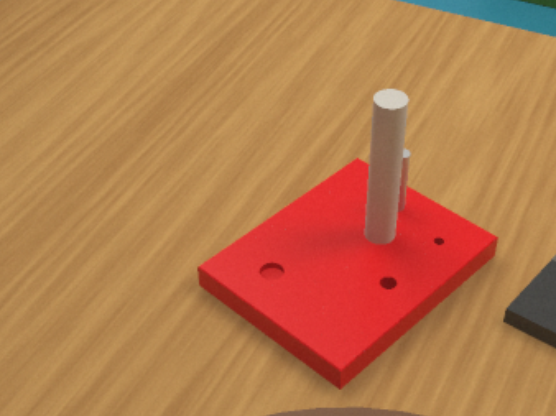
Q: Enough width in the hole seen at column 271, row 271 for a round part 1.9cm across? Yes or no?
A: no
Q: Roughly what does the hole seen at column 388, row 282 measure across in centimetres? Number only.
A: 0.7
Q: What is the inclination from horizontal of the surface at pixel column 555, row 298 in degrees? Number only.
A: 9
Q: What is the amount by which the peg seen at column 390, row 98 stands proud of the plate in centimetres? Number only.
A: 6.8
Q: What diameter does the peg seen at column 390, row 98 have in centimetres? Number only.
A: 1.3
